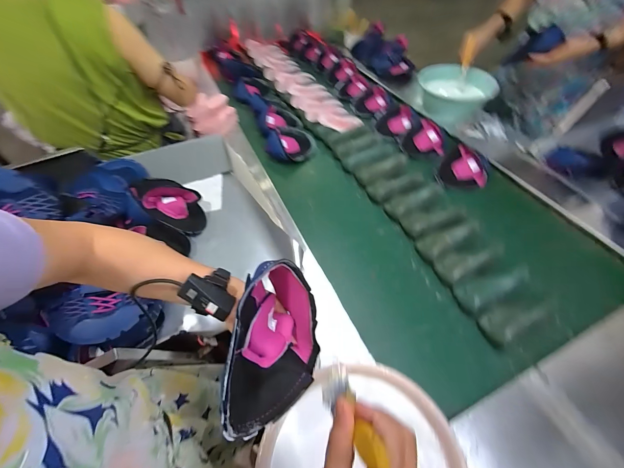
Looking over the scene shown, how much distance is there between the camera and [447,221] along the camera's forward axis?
32.66 inches

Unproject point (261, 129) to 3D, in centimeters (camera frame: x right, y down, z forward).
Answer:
(-23.0, -47.5, 124.4)

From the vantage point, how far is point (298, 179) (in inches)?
41.51

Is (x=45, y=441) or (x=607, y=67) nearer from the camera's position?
(x=45, y=441)

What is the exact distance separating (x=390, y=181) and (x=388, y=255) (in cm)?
27.6

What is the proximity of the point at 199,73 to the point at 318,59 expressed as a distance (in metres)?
0.71

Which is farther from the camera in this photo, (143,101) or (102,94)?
(143,101)

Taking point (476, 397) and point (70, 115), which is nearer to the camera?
point (476, 397)

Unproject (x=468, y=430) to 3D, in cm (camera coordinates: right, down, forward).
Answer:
(31.1, 38.9, 54.2)

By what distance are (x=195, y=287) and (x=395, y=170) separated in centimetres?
82.4

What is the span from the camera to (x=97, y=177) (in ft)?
2.65

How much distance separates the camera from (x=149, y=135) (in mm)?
932

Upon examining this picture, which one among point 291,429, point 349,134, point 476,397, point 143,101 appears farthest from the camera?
point 349,134

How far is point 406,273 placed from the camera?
0.80 metres

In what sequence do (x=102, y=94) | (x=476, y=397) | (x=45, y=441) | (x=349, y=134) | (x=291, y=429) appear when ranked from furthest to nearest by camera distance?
1. (x=349, y=134)
2. (x=102, y=94)
3. (x=476, y=397)
4. (x=291, y=429)
5. (x=45, y=441)

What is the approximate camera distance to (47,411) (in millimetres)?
194

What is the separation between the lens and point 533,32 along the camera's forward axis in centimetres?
105.7

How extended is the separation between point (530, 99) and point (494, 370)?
1.13m

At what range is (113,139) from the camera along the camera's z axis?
0.88 m

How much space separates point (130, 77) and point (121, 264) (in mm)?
709

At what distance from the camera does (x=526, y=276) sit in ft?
2.36

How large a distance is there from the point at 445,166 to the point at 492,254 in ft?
1.35

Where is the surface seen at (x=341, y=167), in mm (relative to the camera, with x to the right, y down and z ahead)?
(113, -260, 1067)
